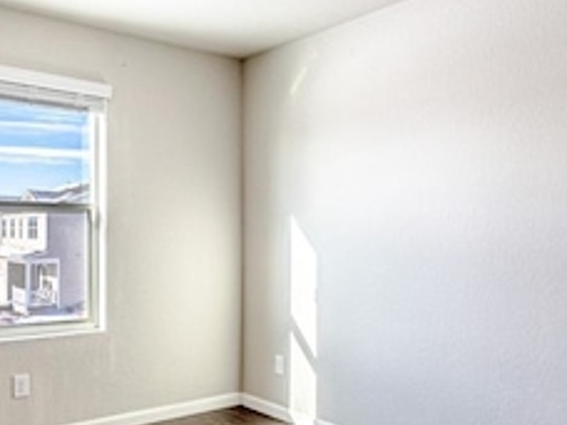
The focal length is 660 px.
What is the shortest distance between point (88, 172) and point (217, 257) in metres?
1.06

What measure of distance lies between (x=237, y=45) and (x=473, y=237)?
6.98ft

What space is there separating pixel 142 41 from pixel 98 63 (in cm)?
37

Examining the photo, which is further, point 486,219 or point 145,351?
point 145,351

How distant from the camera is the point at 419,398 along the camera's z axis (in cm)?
340

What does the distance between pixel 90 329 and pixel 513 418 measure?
96.6 inches

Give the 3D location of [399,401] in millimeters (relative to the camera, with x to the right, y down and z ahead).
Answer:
(615, 1016, 3501)

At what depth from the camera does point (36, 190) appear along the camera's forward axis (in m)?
3.84

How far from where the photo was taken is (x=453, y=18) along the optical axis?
3320mm

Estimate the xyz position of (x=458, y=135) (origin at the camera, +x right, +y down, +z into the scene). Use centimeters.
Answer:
(85, -37, 326)

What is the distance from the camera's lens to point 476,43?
3209mm

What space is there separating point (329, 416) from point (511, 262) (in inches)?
61.5

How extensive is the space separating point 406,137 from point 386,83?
35cm

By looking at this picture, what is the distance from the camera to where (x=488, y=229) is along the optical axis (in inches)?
122

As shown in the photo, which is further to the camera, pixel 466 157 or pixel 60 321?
pixel 60 321

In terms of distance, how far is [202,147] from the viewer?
4.53 m

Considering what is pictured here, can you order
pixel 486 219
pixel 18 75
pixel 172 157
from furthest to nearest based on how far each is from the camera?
1. pixel 172 157
2. pixel 18 75
3. pixel 486 219

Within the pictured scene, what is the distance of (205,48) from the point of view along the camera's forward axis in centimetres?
450

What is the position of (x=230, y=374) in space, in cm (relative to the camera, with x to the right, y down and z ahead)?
(-38, 115, 464)

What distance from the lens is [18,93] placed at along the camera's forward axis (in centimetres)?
373

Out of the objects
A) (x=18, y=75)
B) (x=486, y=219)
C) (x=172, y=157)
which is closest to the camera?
(x=486, y=219)

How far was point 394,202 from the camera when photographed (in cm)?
359
